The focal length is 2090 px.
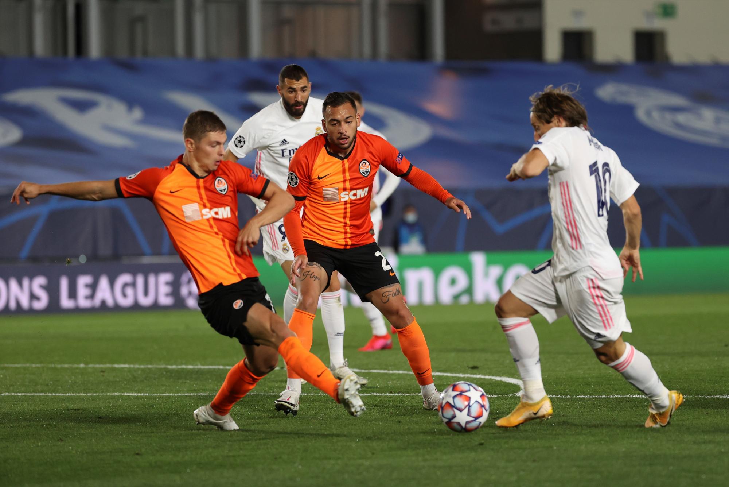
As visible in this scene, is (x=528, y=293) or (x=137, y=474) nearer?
(x=137, y=474)

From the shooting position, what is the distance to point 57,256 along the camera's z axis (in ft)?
117

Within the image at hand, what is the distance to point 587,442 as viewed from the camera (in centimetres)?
1071

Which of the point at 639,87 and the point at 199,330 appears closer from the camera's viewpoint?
the point at 199,330

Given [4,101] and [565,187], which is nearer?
[565,187]

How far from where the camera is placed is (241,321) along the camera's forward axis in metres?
11.0

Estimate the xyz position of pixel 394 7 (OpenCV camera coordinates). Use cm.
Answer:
(80, -624, 5525)

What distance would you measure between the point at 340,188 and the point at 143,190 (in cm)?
225

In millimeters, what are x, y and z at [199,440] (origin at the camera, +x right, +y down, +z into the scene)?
(-896, 1072, 11367)

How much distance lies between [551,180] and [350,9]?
4359cm

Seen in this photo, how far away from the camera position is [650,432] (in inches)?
442

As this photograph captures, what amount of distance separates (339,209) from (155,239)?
23513 mm

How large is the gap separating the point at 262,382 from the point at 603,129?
34.3 m

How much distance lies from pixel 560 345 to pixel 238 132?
699 cm

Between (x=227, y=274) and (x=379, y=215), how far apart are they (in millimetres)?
9389

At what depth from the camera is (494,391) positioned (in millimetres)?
14883

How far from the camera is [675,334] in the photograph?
23.6 metres

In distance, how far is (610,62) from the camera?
174ft

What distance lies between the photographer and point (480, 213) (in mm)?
40344

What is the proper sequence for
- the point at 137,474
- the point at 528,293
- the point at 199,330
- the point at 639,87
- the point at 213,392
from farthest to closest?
1. the point at 639,87
2. the point at 199,330
3. the point at 213,392
4. the point at 528,293
5. the point at 137,474

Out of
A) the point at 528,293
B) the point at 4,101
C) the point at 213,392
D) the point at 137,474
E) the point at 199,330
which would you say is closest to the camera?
the point at 137,474

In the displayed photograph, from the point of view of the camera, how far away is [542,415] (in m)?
11.8

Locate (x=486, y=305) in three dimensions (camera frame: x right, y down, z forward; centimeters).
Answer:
(201, 101, 3431)
